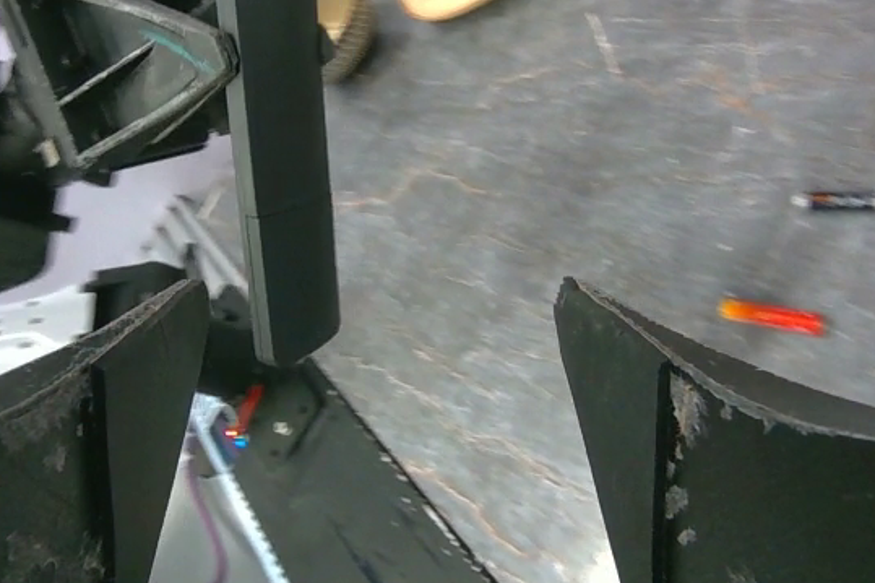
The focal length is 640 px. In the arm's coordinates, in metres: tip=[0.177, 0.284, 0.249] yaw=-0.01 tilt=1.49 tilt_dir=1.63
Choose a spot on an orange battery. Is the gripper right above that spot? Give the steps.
Orange battery: pixel (783, 319)
Spot straight below the gripper: (710, 455)
Offset right in the picture ≈ 0.050 m
Offset up in the picture ≈ 0.051 m
Picture right, in the arm's axes = (cos(yaw), sin(yaw)) = (cos(-0.01), sin(-0.01)) = (1.000, -0.010)
Picture up, in the arm's axes = (-sin(yaw), cos(yaw)) = (0.010, 1.000)
Move = offset right * picture right + offset up * picture up = 0.050 * (1.000, -0.010) + 0.051 * (0.010, 1.000) = (0.051, 0.050) m
Goal = tip + move = (0.177, 0.284) + (0.051, 0.050) = (0.228, 0.334) m
Length of the move = sqrt(0.051^2 + 0.050^2) = 0.071 m
Lined up (within 0.02 m)? 0.071 >= 0.02, so no
